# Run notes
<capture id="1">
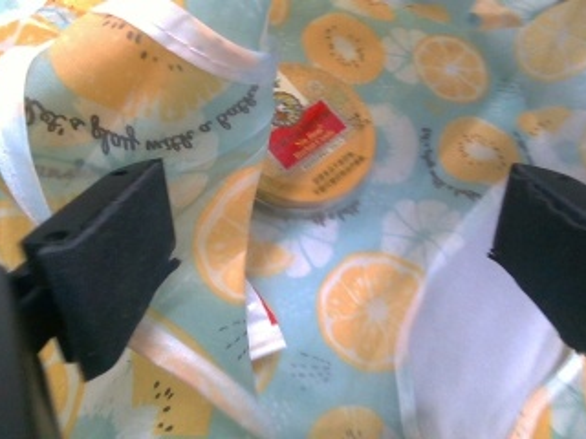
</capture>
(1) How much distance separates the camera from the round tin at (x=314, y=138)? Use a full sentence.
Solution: The distance from the camera to the round tin at (x=314, y=138) is 0.174 m.
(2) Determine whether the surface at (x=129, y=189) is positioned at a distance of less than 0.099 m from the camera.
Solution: yes
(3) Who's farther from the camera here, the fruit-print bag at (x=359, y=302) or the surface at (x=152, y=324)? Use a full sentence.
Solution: Of the two, the fruit-print bag at (x=359, y=302) and the surface at (x=152, y=324), the farther is the fruit-print bag at (x=359, y=302).
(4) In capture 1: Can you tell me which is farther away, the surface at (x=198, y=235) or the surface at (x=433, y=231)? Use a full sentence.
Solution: As for the surface at (x=198, y=235) and the surface at (x=433, y=231), the farther away is the surface at (x=433, y=231).
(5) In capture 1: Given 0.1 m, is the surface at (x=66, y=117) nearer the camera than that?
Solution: yes
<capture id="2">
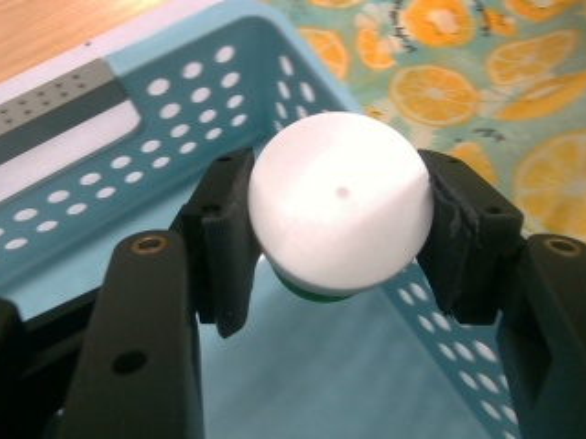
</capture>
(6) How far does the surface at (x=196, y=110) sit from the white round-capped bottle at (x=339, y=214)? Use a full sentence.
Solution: The straight-line distance between the white round-capped bottle at (x=339, y=214) and the surface at (x=196, y=110) is 0.123 m.
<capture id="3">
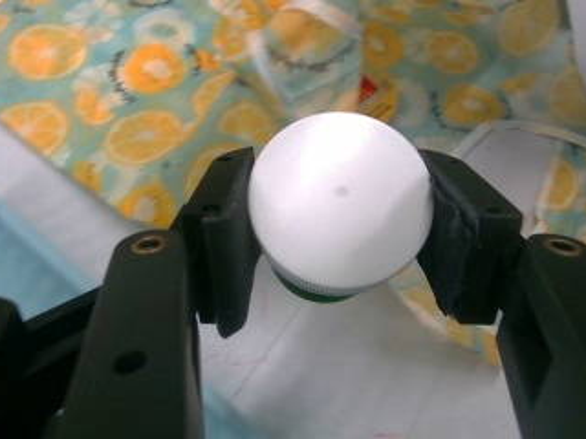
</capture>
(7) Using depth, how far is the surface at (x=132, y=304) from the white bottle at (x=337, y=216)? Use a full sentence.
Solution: The 3D distance between the surface at (x=132, y=304) and the white bottle at (x=337, y=216) comes to 0.042 m.
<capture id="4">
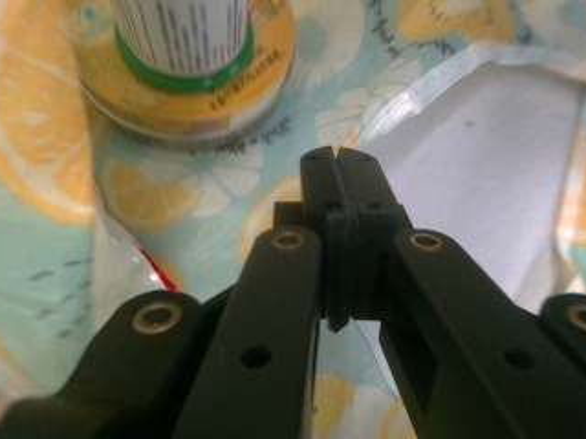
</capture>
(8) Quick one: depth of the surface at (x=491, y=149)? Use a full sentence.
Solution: Looking through the camera, the surface at (x=491, y=149) is about 0.155 m away.
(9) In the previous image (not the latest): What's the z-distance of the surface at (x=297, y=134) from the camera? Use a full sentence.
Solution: Along the camera's viewing axis, the surface at (x=297, y=134) is 0.089 m out.
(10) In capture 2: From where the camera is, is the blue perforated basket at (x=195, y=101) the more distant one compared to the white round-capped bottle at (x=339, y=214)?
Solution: yes
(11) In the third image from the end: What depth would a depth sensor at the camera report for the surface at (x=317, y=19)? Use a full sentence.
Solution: Seen from the camera, the surface at (x=317, y=19) lies at a depth of 0.246 m.
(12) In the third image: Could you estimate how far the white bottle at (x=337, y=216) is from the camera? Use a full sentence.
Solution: The white bottle at (x=337, y=216) has a depth from the camera of 0.080 m.
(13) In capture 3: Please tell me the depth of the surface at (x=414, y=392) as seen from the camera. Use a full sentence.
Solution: The surface at (x=414, y=392) is at a depth of 0.231 m.
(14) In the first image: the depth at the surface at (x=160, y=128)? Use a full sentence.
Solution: The camera sees the surface at (x=160, y=128) at a depth of 0.091 m.
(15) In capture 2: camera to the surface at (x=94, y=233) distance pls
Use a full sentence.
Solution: Relative to the camera, the surface at (x=94, y=233) sits at a depth of 0.207 m.
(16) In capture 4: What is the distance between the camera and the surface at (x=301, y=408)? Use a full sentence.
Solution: Looking through the camera, the surface at (x=301, y=408) is about 0.046 m away.
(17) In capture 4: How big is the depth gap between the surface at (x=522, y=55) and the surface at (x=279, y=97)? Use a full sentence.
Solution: Seen from the camera, the surface at (x=522, y=55) lies further off than the surface at (x=279, y=97) by about 0.023 m.
